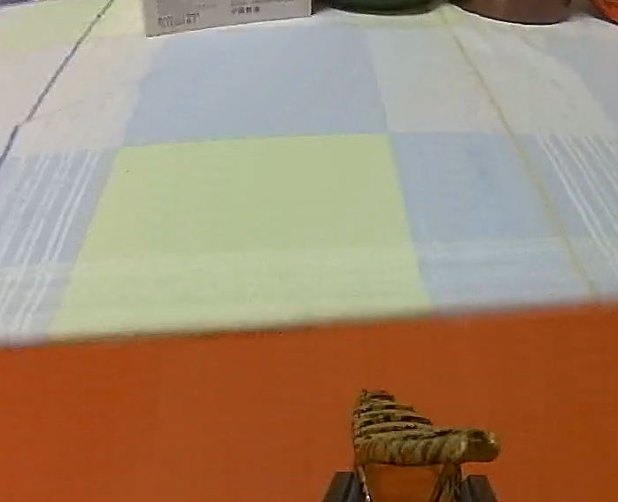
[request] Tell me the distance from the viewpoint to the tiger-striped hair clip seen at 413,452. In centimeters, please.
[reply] about 13.4cm
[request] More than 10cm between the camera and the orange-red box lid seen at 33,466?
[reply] yep
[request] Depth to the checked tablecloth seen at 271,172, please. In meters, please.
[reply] about 0.332m
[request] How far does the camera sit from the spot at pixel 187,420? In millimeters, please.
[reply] about 217mm
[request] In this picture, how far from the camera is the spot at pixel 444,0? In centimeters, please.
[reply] about 55.5cm
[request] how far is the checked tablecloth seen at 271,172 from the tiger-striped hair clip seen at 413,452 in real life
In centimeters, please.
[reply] about 21.8cm
